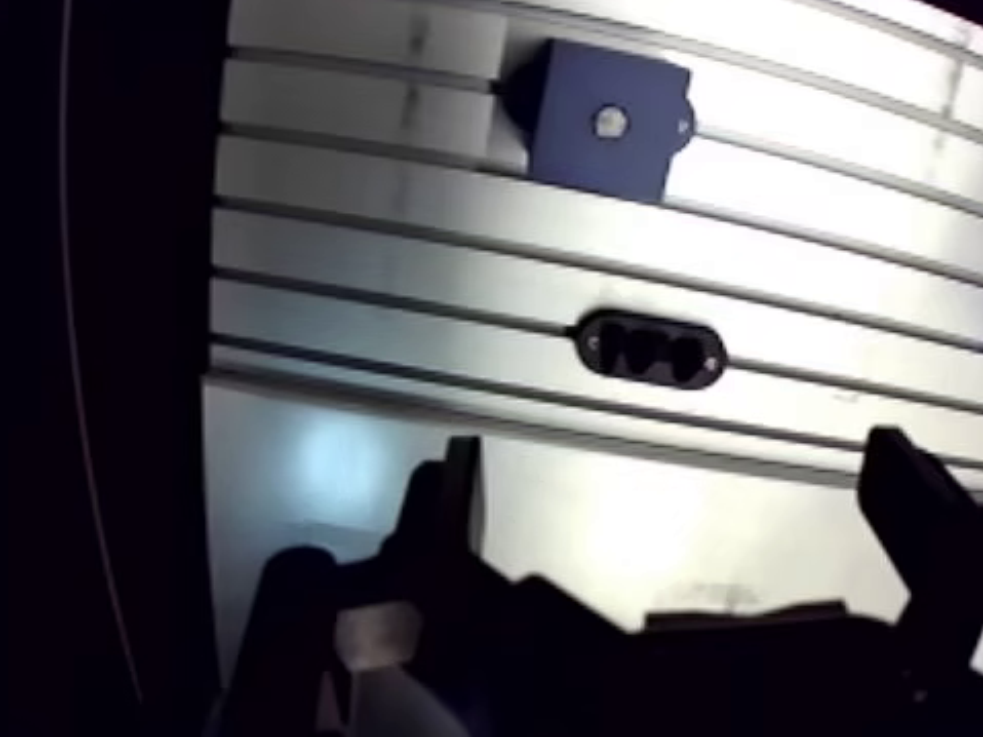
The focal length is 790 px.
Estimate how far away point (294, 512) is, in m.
0.573
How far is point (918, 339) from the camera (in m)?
0.530
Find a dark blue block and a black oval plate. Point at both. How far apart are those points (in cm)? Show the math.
Dark blue block: pixel (602, 118), depth ≈ 39.6 cm
Black oval plate: pixel (651, 350), depth ≈ 51.5 cm
Difference in the image plane ≈ 12.6 cm
Depth difference = 51.5 − 39.6 = 11.9 cm
Distance = √(difference in the image plane² + depth difference²) = √(12.6² + 11.9²) = 17.3 cm
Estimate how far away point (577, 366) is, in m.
0.537
